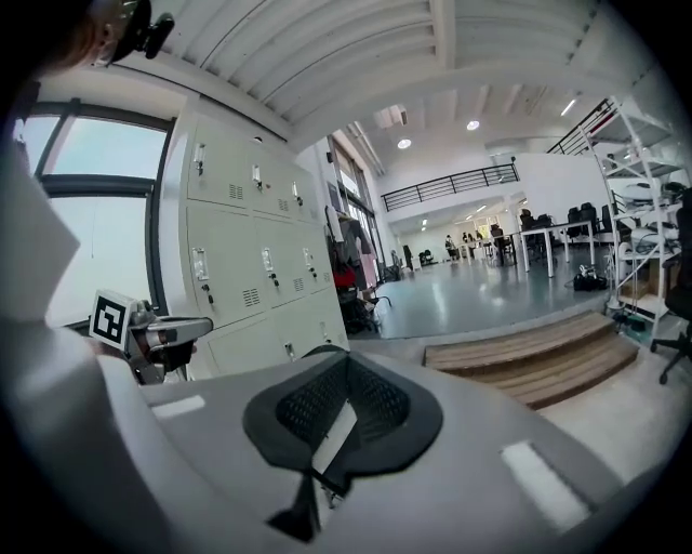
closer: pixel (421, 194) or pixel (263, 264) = Pixel (263, 264)
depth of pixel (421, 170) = 5.28m
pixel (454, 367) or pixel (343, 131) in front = Pixel (454, 367)
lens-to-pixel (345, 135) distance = 3.89m
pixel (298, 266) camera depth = 0.86m
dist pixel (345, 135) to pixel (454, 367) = 5.50m
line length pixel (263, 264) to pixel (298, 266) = 0.23m
